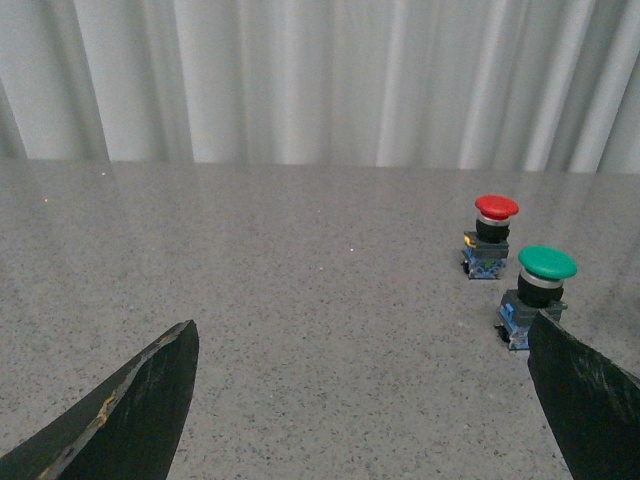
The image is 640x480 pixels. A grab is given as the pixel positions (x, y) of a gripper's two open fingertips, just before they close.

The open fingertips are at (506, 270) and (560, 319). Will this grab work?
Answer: Yes

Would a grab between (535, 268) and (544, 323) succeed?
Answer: Yes

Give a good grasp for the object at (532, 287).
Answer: [[495, 280], [582, 307]]

